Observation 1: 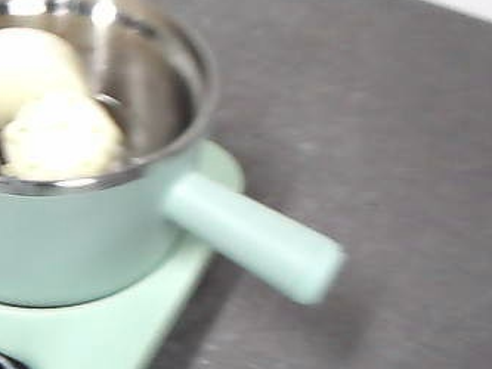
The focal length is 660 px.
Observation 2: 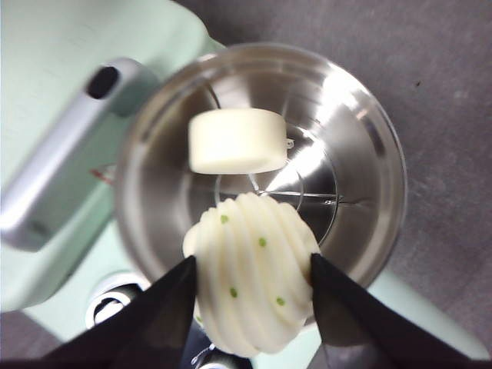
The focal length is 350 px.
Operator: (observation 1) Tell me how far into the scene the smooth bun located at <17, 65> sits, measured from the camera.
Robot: Estimated at 33.2 cm.
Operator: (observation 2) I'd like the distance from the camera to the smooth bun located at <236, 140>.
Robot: It's about 20.1 cm away.
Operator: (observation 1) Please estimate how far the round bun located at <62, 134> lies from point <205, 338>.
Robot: It comes to 15.2 cm.
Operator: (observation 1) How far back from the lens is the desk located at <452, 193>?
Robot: The depth is 52.2 cm.
